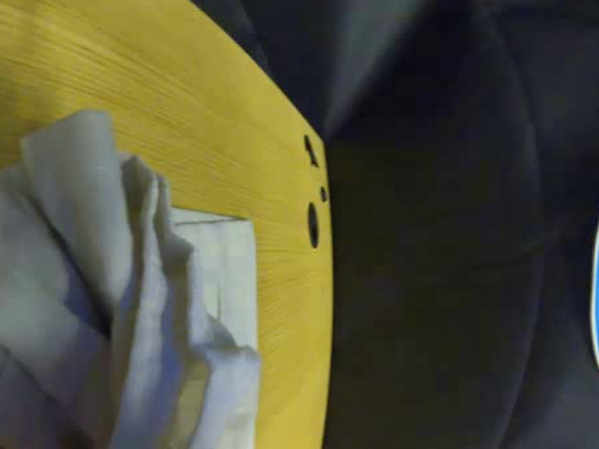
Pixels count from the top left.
What's the range from the camera to the cuffs seen at (101, 311) in cm? Roughly is fine.
10 cm, roughly.
camera to the point at (349, 407) longer than camera to the point at (72, 399)?
yes
Would you say the point at (23, 194) sits under 4.3 cm away from the camera?
no
From the camera, how far is the point at (334, 211) in cm? Roughly is fine.
Depth: 60 cm.
Quick one: the point at (187, 160) or the point at (53, 339), which is farther out from the camera?
The point at (187, 160).
Estimate the distance that separates the point at (187, 160) and the cuffs seen at (101, 311). [cm] Roughly is fine.
Around 12 cm.
What depth would a depth sensor at the camera report for the point at (60, 318) in cm? Roughly is fine.
I'd say 9 cm.
